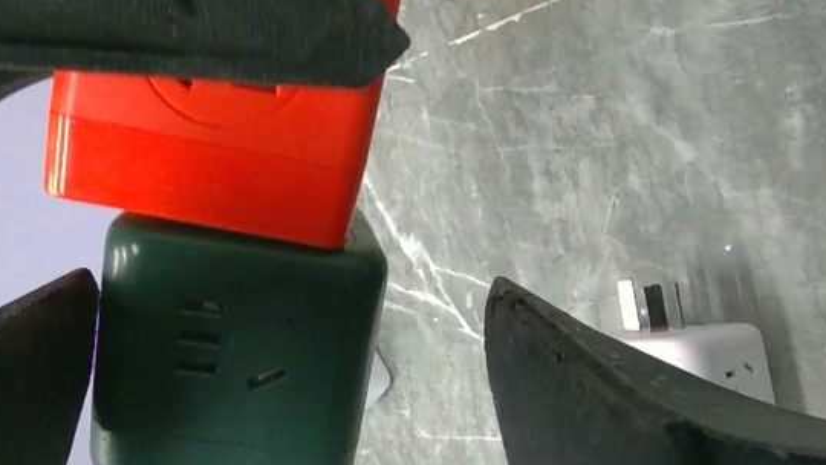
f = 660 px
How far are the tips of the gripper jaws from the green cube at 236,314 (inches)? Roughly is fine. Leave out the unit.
1
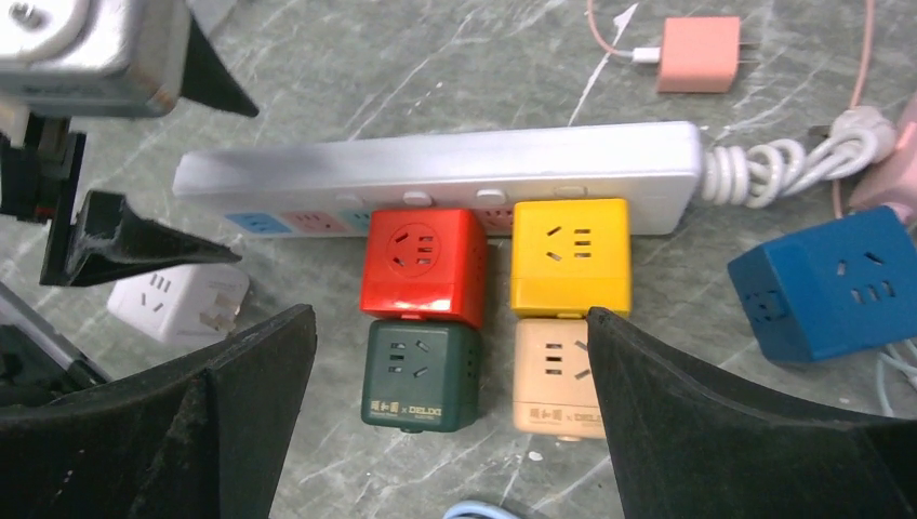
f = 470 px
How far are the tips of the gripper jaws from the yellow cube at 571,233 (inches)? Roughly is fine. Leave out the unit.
4
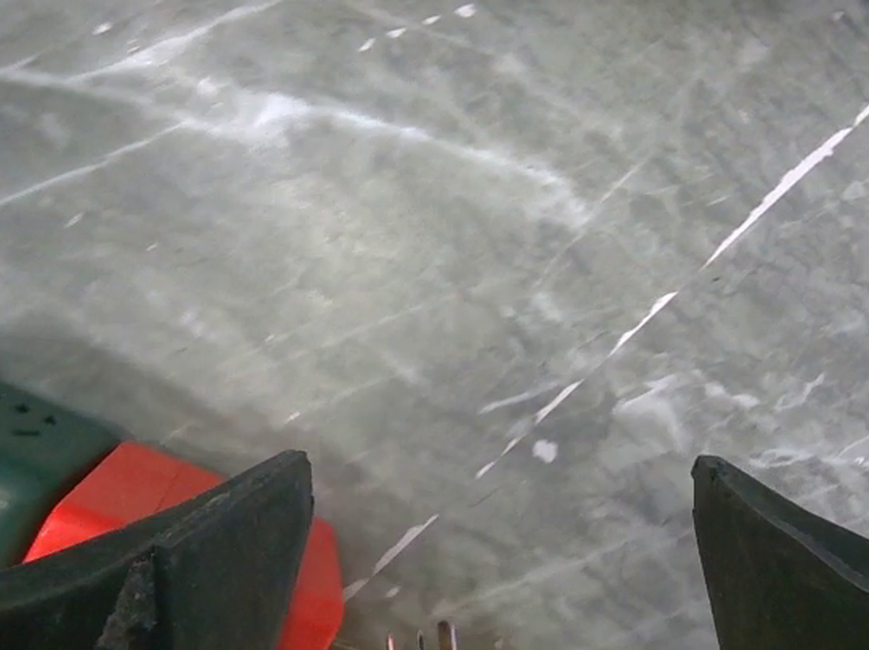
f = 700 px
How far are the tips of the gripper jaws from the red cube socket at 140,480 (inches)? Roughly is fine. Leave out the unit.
3
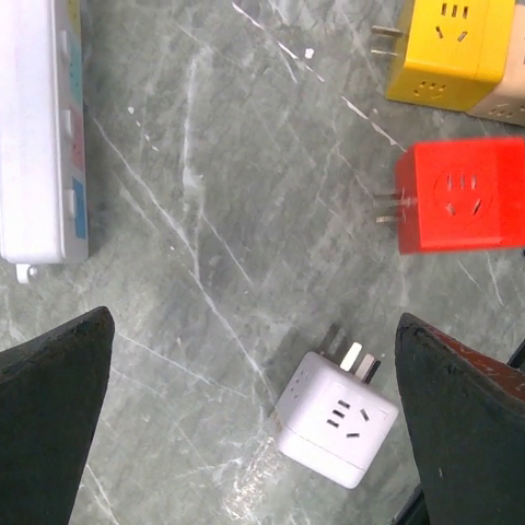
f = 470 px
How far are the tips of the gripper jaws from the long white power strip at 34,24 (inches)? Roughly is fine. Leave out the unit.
8
